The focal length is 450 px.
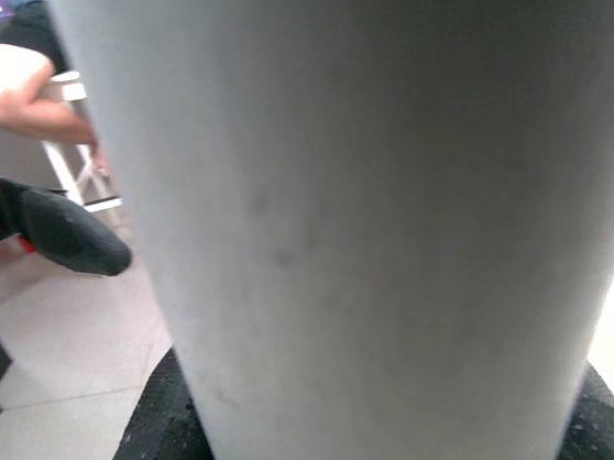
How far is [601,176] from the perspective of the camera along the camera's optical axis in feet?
0.15

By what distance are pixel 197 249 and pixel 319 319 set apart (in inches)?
0.64

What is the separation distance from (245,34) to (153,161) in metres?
0.02

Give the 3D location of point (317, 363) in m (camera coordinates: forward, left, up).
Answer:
(0.054, -0.001, -0.016)

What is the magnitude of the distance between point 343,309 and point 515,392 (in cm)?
2.6

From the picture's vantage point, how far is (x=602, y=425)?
6.0cm

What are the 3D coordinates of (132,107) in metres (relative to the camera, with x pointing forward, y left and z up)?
(0.048, 0.018, 0.013)

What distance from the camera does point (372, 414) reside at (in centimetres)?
5.7

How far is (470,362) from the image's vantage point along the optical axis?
53mm

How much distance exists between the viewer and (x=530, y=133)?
43 mm

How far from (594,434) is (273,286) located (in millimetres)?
49

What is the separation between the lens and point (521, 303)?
0.166ft

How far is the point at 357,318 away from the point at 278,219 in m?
0.01

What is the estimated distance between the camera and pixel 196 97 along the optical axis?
4.4 centimetres

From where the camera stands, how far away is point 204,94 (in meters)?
0.04

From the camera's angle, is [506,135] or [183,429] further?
[183,429]

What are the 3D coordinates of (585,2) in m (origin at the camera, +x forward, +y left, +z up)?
(0.039, -0.025, 0.020)

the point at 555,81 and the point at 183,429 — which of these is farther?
the point at 183,429

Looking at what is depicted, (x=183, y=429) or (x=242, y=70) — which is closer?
(x=242, y=70)

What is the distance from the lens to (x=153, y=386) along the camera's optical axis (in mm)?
68

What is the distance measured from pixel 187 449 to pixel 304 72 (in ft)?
0.17
